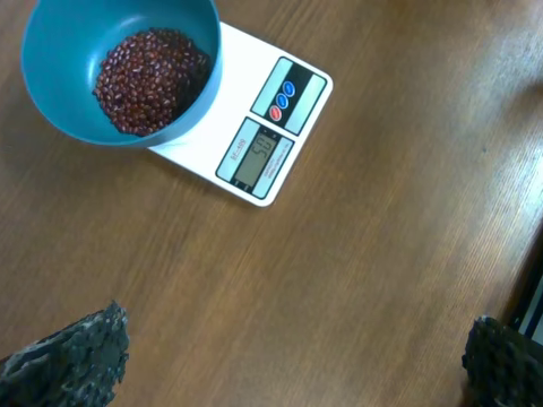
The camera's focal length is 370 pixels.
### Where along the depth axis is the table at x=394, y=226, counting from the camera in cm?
36.1 cm

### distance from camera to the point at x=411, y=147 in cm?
37.0 cm

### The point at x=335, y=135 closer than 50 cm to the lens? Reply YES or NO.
YES

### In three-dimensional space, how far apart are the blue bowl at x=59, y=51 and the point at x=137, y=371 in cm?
31.0 cm

